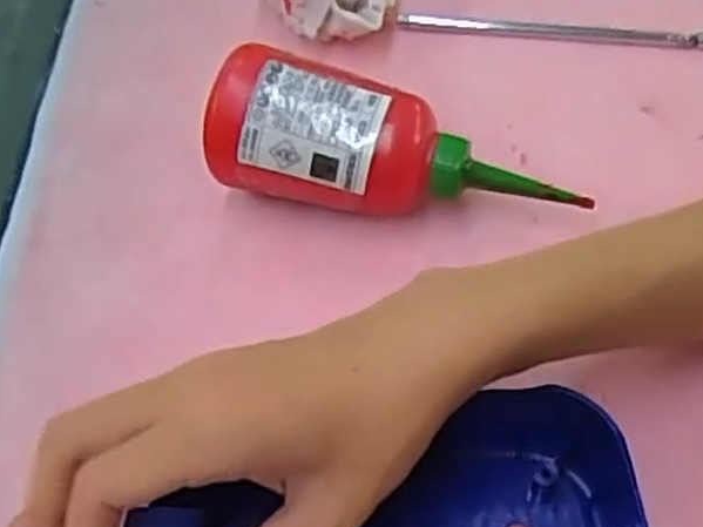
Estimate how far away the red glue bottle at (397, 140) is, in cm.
39.9
